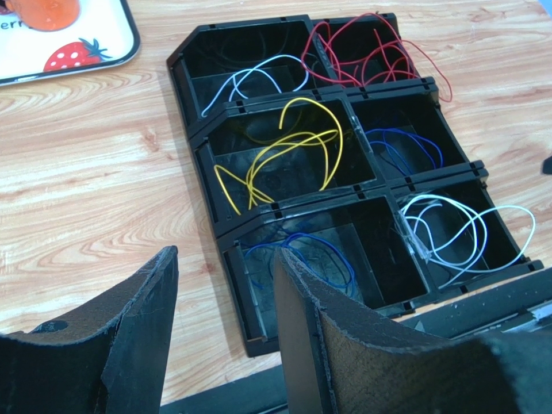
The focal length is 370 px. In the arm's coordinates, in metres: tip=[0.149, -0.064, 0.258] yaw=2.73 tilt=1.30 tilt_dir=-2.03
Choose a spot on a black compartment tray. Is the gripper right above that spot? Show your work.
Black compartment tray: pixel (351, 220)
Going straight down, the gripper lands at: (189, 329)
Error right in the image ≈ 0.177 m
Error up in the image ≈ 0.121 m
Image right, in the arm's axes = (cos(yaw), sin(yaw)) = (cos(2.73), sin(2.73)) = (-0.916, 0.400)
Image up, in the arm's axes = (-sin(yaw), cos(yaw)) = (-0.400, -0.916)
Move = error right × image right + error up × image up = 0.177 × (-0.916, 0.400) + 0.121 × (-0.400, -0.916) = (-0.211, -0.040) m
Goal = tip + move = (0.149, -0.064) + (-0.211, -0.040) = (-0.062, -0.104) m
Distance to move = √((-0.211)² + (-0.040)²) = 0.215 m
Lined up (within 0.02 m)? 0.215 ≥ 0.02, so no
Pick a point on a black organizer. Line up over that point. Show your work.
Black organizer: pixel (392, 105)
Going straight down, the gripper lands at: (189, 329)
Error right in the image ≈ 0.235 m
Error up in the image ≈ 0.265 m
Image right, in the arm's axes = (cos(yaw), sin(yaw)) = (cos(2.73), sin(2.73)) = (-0.916, 0.400)
Image up, in the arm's axes = (-sin(yaw), cos(yaw)) = (-0.400, -0.916)
Move = error right × image right + error up × image up = 0.235 × (-0.916, 0.400) + 0.265 × (-0.400, -0.916) = (-0.321, -0.149) m
Goal = tip + move = (0.149, -0.064) + (-0.321, -0.149) = (-0.172, -0.213) m
Distance to move = √((-0.321)² + (-0.149)²) = 0.354 m
Already lined up (within 0.02 m)? 0.354 ≥ 0.02, so no
